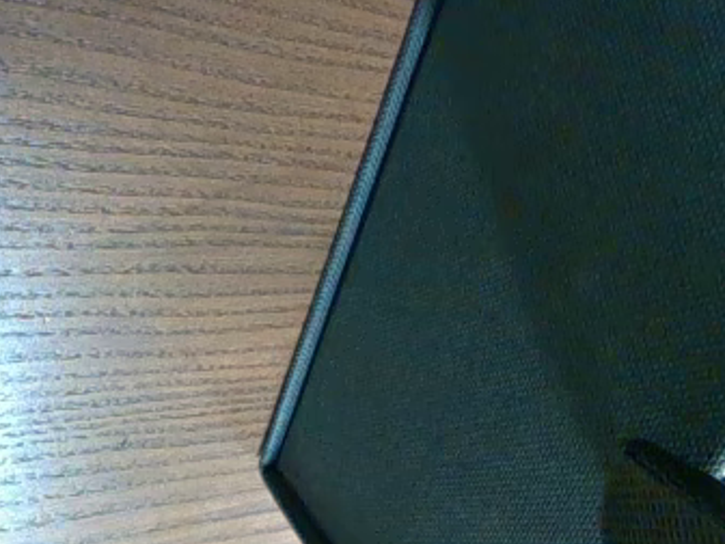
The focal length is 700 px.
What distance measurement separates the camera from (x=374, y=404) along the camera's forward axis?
0.470 ft

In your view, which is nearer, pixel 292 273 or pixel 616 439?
pixel 616 439

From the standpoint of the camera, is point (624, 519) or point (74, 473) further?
point (74, 473)

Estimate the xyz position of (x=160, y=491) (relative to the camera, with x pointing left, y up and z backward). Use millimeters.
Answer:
(47, -50, -160)

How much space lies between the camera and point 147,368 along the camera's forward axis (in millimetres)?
139

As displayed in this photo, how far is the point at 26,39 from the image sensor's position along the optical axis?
0.312ft

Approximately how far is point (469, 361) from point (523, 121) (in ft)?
0.134

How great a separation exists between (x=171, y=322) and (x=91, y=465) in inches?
1.44

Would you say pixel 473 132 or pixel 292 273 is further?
pixel 292 273

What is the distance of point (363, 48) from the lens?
0.130 m

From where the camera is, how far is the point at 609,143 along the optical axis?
10.1cm

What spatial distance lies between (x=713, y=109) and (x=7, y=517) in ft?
0.469

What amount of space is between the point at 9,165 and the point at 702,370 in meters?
0.101

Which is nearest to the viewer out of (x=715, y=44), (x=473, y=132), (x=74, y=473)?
(x=715, y=44)

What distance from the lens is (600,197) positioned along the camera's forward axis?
0.103m

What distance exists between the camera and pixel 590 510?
0.106 metres

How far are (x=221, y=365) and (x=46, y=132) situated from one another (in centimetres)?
6.6

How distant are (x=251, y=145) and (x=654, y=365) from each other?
74 mm

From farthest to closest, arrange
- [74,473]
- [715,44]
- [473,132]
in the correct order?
[74,473] → [473,132] → [715,44]

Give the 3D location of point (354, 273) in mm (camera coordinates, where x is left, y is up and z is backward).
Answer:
(2, 0, -149)

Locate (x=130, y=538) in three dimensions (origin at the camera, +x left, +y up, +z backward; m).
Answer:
(0.055, -0.062, -0.162)

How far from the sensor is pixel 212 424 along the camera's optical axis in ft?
0.519

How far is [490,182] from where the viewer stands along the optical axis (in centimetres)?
11.8
